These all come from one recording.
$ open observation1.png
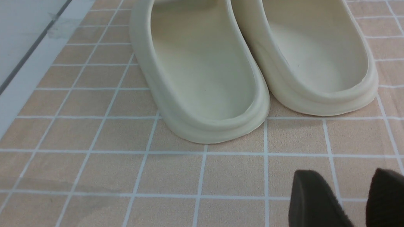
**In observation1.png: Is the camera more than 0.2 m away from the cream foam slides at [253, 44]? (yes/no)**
yes

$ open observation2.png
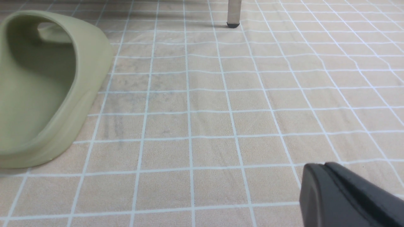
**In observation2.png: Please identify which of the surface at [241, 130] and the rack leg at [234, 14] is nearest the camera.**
the surface at [241, 130]

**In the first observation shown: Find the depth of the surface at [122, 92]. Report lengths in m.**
0.368 m

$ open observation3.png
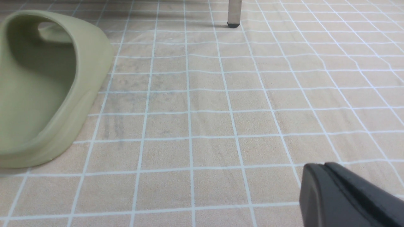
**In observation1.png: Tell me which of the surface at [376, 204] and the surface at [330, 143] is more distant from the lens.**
the surface at [330, 143]

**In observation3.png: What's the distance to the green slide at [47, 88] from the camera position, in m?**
0.318 m

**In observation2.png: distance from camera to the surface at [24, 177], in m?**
0.253 m

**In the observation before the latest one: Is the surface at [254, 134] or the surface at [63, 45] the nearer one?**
the surface at [254, 134]

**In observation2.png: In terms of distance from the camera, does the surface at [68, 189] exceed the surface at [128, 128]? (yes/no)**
no

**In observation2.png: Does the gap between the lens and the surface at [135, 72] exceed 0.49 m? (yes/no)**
no

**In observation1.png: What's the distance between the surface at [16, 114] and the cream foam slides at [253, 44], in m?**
0.248 m

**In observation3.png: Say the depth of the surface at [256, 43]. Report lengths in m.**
0.447 m

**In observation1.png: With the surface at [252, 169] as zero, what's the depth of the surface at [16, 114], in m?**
0.082 m

